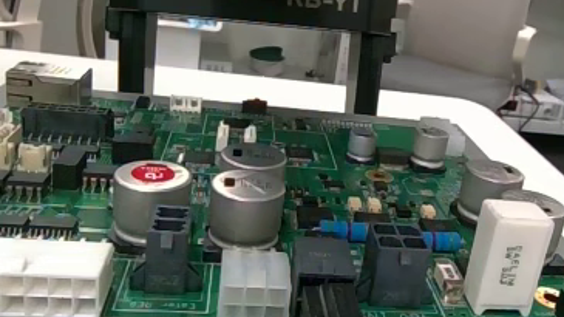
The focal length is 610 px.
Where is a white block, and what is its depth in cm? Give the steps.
Position in the image: (509, 252)
Edge pixels: (496, 308), (521, 202)
Span in the image = √((521 - 496)² + (308 - 202)²) = 109 px
Actual span ≈ 2.5 cm
Depth = focal length × actual span / span in the image = 610 × 2.5 / 109 = 14.0 cm
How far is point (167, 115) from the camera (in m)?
0.234
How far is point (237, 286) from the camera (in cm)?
11.9
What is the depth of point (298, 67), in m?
2.699
